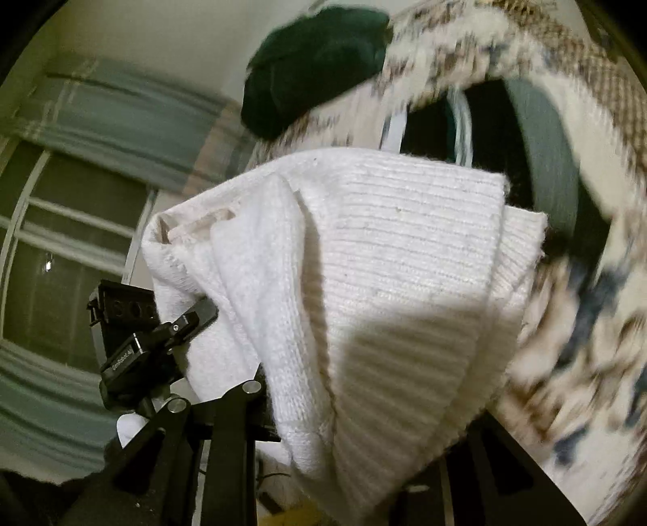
Say the depth of the surface at <477, 260>.
Roughly 0.06 m.
Could you estimate how much farther the surface at <189, 138> is from the camera than the surface at <363, 102>?
Roughly 0.76 m.
which one is more distant the surface at <227, 130> or the surface at <125, 153>
The surface at <227, 130>.
The surface at <194, 152> is less than 0.7 m from camera, true?
No.
